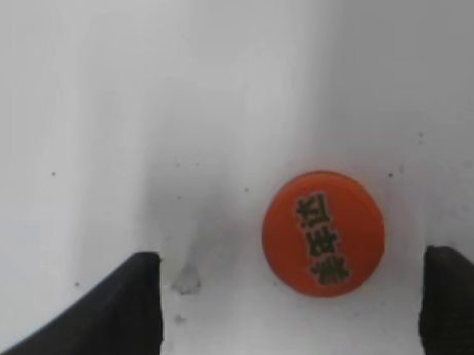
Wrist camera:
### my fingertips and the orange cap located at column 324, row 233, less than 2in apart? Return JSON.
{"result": true}

